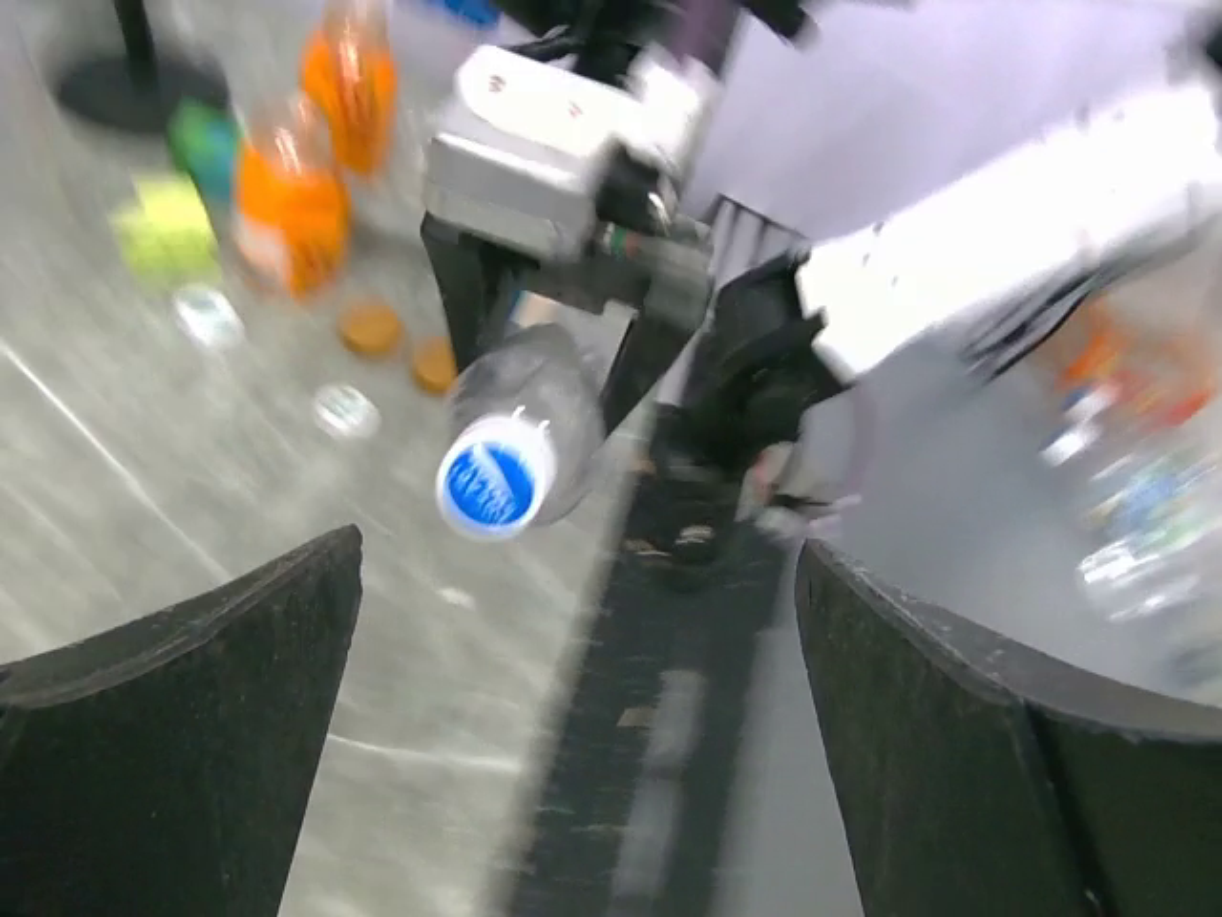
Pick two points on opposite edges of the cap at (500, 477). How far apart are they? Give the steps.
Real size ≈ 2.9 cm
Endpoints: (447, 451), (542, 498)
Size in pixels = √((542 - 447)² + (498 - 451)²) = 106 px
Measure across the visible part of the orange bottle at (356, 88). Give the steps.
Real size ≈ 5.9 cm
Endpoints: (304, 88), (396, 88)
Size in pixels = 396 - 304 = 92 px
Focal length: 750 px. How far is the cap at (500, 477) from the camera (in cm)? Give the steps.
Depth = focal length · real size / size in pixels = 750 · 2.9 / 106 = 20.5 cm
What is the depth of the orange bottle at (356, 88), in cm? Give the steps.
Depth = focal length · real size / size in pixels = 750 · 5.9 / 92 = 48.1 cm
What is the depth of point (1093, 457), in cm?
66.0
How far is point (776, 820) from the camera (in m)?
0.417
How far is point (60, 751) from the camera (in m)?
0.067
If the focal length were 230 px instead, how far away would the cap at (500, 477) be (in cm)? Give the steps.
Depth = focal length · real size / size in pixels = 230 · 2.9 / 106 = 6.3 cm
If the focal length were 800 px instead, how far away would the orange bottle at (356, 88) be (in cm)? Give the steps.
Depth = focal length · real size / size in pixels = 800 · 5.9 / 92 = 51.3 cm
